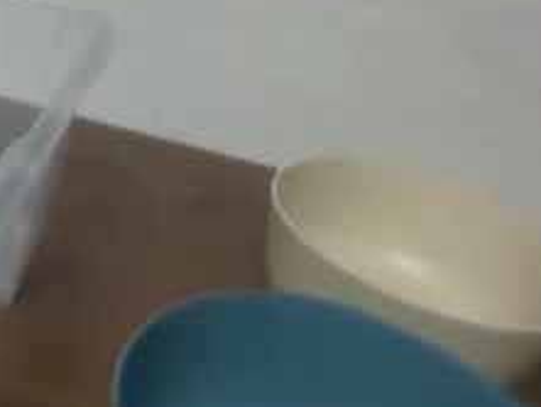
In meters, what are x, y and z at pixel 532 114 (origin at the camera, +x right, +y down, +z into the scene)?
(0.175, -0.062, 0.618)

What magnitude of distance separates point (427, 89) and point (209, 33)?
0.16m

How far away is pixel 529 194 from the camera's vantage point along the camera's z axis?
646 mm

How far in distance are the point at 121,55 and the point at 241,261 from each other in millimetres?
199

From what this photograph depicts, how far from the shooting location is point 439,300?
0.51 metres

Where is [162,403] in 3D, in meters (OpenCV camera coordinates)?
(-0.044, 0.081, 0.322)

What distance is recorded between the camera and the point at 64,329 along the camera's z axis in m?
0.38

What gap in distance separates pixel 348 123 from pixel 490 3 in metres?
0.12

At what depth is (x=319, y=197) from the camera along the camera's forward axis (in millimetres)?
493

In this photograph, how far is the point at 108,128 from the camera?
0.60 metres

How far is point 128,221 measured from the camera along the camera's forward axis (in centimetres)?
48.9

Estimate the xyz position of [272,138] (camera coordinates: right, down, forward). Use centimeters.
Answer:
(-0.1, -4.9, 62.2)

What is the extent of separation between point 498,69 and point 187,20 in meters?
0.21

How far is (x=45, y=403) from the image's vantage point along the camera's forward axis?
1.095ft

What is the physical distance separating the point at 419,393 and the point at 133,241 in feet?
0.63

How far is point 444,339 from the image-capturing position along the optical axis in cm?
38.0

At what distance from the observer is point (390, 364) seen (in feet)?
1.16
